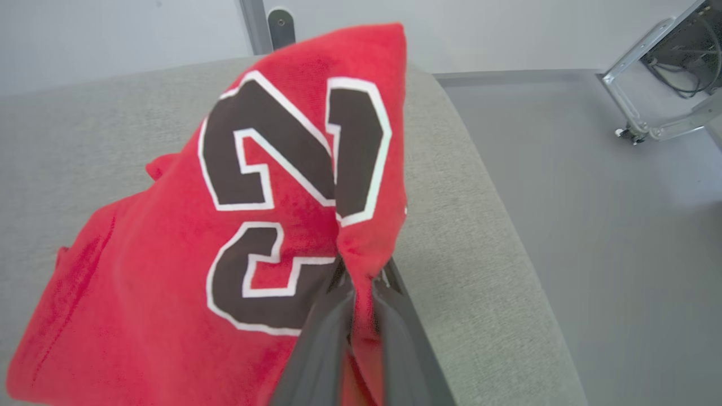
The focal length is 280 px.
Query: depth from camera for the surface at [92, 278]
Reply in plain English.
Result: Approximately 17 cm.
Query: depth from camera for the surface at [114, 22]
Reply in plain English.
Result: Approximately 37 cm.
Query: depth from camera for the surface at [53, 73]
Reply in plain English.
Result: Approximately 40 cm.
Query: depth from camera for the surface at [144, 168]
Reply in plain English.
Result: Approximately 22 cm.
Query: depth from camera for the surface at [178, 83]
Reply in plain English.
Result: Approximately 27 cm.
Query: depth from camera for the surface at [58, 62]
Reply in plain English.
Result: Approximately 39 cm.
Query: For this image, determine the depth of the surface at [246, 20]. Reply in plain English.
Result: 44 cm from the camera.
